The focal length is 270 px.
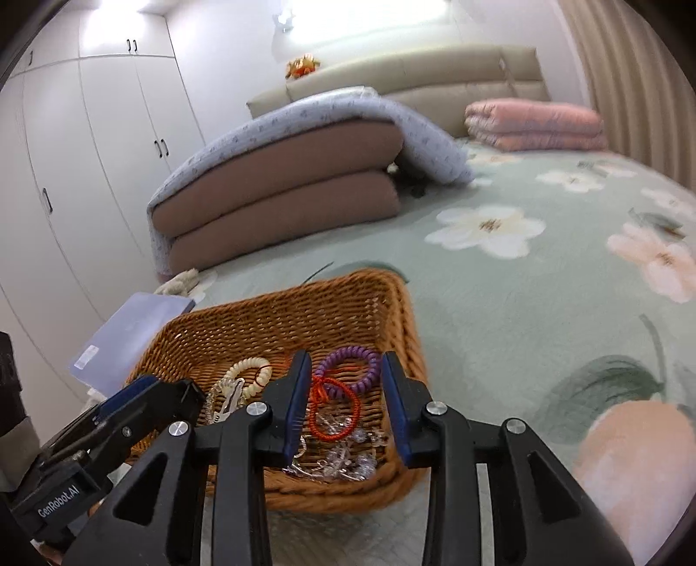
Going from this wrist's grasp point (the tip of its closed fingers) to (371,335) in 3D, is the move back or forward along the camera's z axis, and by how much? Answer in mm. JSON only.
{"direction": "forward", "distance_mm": 105}

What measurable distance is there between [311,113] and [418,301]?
0.409m

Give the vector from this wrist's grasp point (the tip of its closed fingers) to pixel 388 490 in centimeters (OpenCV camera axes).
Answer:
(1.6, 4.7, -4.2)

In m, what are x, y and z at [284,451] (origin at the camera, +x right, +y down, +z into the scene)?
(-0.017, 0.044, 0.063)

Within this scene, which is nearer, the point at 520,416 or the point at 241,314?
the point at 520,416

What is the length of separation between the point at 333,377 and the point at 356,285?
81 mm

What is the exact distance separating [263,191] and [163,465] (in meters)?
0.539

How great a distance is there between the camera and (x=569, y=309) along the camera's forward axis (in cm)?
19.3

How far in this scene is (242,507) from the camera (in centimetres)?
4.0

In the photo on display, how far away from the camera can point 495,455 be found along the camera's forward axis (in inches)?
2.43

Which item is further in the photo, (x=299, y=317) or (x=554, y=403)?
(x=299, y=317)

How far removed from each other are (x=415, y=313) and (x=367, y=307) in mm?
63

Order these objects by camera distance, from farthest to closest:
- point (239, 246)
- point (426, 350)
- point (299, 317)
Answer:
point (239, 246), point (299, 317), point (426, 350)

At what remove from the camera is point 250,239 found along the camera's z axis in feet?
1.801

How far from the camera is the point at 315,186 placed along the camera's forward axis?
19.90 inches

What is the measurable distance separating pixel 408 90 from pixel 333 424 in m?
1.595

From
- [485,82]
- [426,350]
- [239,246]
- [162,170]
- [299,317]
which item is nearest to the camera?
[426,350]

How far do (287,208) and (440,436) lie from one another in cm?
51.6

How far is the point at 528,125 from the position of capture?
708 mm

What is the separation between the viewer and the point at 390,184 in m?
0.497

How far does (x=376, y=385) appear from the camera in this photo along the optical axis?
191 mm

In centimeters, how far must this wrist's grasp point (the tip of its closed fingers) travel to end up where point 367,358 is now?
8.2

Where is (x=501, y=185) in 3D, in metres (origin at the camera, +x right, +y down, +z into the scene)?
(0.356, -0.240, 0.507)

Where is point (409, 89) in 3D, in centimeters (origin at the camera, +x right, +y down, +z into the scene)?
(34.9, -111.6, 115.0)

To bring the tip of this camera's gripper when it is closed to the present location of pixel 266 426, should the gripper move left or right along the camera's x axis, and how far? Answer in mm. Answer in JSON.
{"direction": "left", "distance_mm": 26}

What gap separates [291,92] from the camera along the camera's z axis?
4.053 ft
